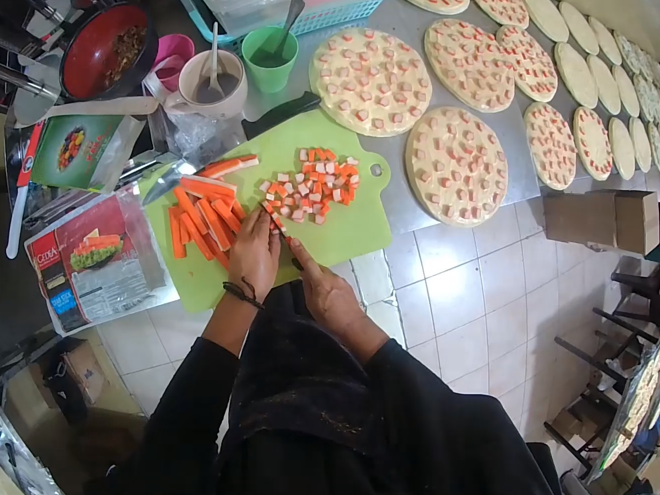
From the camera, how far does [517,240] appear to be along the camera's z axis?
53.54 inches

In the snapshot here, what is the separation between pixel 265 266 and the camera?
385 millimetres

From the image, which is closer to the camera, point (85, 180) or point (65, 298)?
point (85, 180)

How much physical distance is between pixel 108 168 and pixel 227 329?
0.859 ft

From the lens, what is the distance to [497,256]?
1354 mm

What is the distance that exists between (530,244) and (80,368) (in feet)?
7.486

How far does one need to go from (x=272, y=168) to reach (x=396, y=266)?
0.934 meters

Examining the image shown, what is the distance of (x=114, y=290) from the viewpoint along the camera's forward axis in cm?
38.5

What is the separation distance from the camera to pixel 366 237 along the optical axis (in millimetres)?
476

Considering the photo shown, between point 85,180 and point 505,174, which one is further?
point 505,174

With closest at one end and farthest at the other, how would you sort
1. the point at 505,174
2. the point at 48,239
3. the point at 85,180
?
the point at 85,180 → the point at 48,239 → the point at 505,174

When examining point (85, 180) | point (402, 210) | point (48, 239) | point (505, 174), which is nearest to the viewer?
point (85, 180)

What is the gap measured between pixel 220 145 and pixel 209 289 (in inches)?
9.05

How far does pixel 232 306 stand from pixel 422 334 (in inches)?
45.69

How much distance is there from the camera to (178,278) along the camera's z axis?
17.21 inches

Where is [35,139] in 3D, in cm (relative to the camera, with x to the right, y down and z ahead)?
(-45.7, -19.4, 29.6)

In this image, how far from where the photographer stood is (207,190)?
16.03 inches

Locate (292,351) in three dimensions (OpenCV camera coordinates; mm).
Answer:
(-78, 222, 628)

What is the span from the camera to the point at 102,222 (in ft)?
1.231

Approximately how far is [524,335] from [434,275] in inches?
30.46

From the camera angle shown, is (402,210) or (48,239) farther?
(402,210)

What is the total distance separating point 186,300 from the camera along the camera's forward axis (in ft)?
1.454

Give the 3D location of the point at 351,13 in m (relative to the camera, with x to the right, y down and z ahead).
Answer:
(0.048, -0.387, 0.396)
